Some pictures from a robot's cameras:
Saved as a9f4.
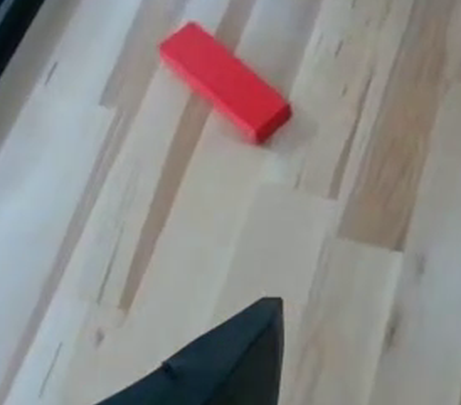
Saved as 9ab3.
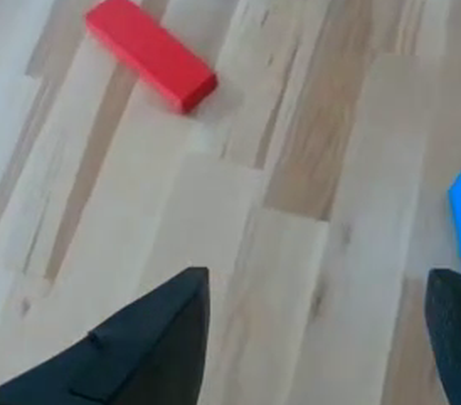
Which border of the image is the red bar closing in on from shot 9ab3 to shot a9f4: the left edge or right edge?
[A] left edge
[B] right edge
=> B
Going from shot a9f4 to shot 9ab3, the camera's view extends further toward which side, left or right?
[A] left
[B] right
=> B
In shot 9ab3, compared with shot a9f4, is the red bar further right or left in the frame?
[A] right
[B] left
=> B
